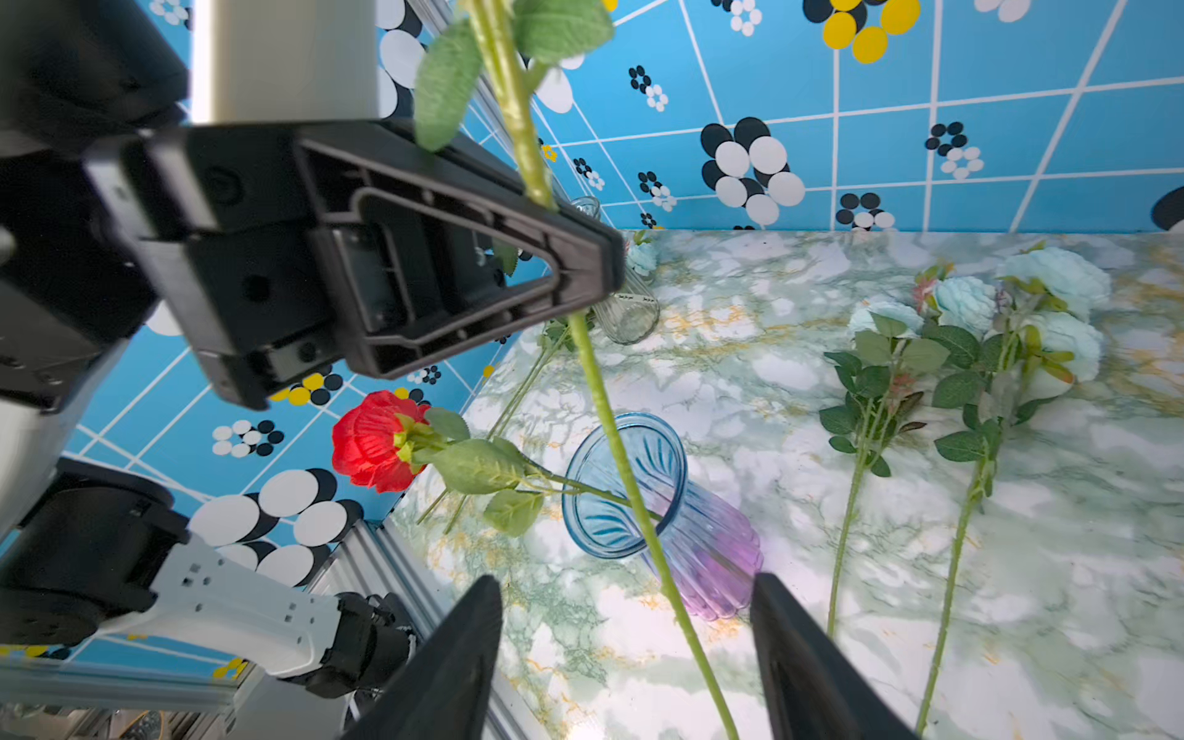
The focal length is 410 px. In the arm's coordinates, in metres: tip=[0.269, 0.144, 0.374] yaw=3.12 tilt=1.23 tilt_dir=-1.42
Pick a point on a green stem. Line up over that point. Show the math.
Green stem: at (984, 466)
Going straight down, the gripper lands at: (803, 714)
Gap right in the picture ~ 0.193 m
Gap up in the picture ~ 0.152 m
Picture right, in the arm's axes = (cos(yaw), sin(yaw)) = (cos(3.12), sin(3.12)) = (-1.000, 0.022)
Picture up, in the arm's axes = (-sin(yaw), cos(yaw)) = (-0.022, -1.000)
Move = gap right * picture right + gap up * picture up = 0.193 * (-1.000, 0.022) + 0.152 * (-0.022, -1.000) = (-0.196, -0.148) m
New position = tip + move = (0.269, 0.144) + (-0.196, -0.148) = (0.073, -0.004) m
Length of the move = sqrt((-0.196)**2 + (-0.148)**2) = 0.246 m
Lined up before the move (within 0.02 m)? 0.246 >= 0.02, so no
